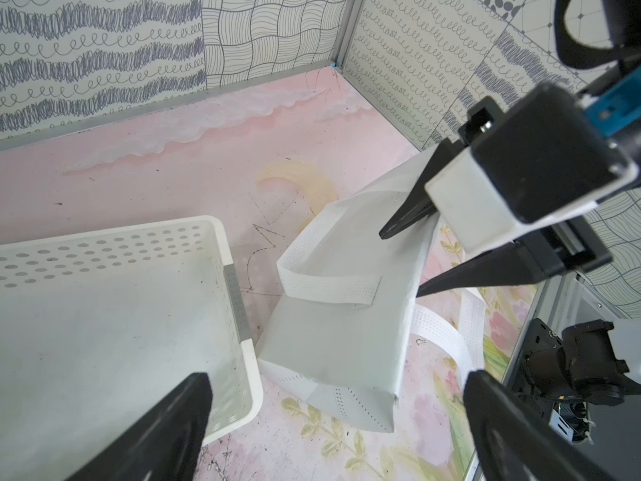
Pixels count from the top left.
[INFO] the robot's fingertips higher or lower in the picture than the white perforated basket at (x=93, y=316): lower
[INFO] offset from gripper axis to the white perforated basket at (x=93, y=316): left: 278mm and down: 129mm
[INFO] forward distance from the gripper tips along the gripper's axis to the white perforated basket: 172mm
